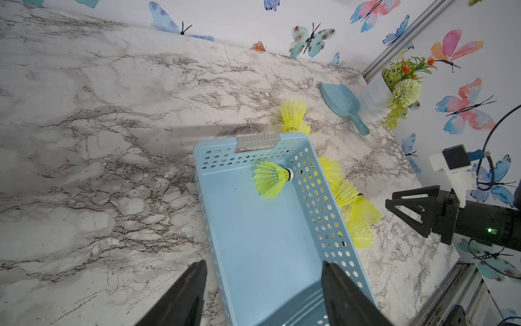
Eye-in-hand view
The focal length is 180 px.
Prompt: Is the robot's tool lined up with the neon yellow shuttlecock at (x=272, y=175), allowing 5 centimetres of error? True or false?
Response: false

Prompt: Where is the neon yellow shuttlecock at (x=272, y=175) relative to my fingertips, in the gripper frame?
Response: right 1.7 centimetres, down 7.3 centimetres, forward 22.0 centimetres

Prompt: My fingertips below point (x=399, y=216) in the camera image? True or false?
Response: true

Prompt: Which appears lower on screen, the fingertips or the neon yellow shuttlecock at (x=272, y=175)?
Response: the fingertips

